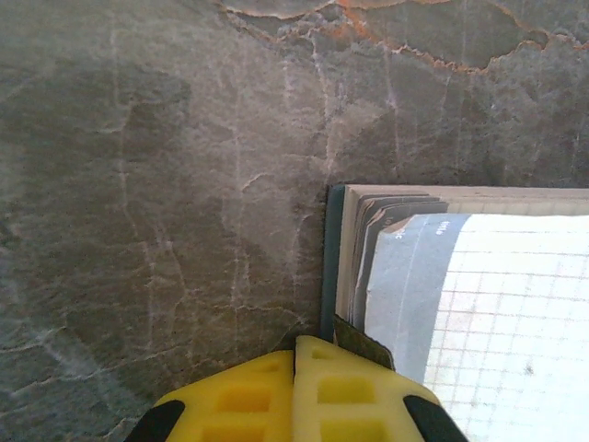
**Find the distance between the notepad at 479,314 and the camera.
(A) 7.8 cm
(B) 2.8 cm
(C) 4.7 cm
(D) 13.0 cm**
(A)

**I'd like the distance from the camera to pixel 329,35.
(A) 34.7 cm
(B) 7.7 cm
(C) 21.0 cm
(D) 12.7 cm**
(B)

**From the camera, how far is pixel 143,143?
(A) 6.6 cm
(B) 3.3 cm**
(A)

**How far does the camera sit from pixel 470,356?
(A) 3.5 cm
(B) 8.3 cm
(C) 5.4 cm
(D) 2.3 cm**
(B)

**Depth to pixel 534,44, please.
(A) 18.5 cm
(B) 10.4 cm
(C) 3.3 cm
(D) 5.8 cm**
(B)

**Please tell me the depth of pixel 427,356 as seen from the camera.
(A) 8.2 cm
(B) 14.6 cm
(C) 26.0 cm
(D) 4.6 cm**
(A)

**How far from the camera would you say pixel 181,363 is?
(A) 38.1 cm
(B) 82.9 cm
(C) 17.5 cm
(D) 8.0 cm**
(D)

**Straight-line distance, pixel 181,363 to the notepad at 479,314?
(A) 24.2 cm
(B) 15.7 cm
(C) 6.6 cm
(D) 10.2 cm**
(C)

